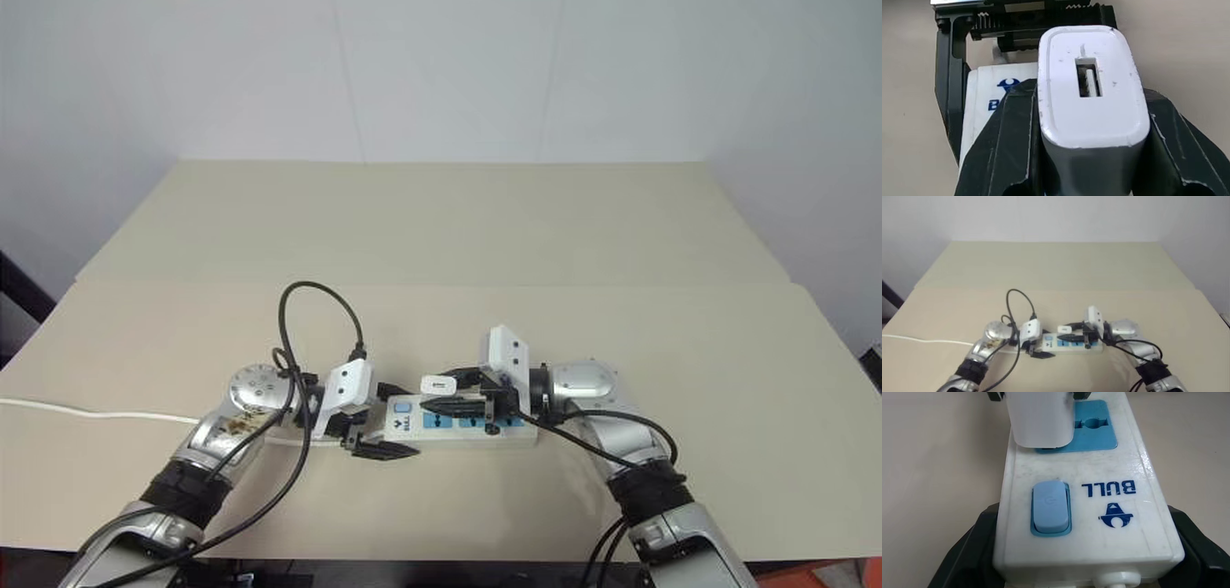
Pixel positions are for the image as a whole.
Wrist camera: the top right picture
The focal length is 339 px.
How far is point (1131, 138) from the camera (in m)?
0.067
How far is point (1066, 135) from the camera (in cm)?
6.6
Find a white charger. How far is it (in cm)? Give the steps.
Location: (1089, 94)
Edge pixels: (1042, 134), (1149, 127)
Apparent size = sqrt((1149 - 1042)^2 + (134 - 127)^2) = 107 px
True size: about 2.2 cm
Distance from the camera = focal length * true size / apparent size = 339 * 2.2 / 107 = 7.0 cm
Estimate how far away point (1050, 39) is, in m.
0.087
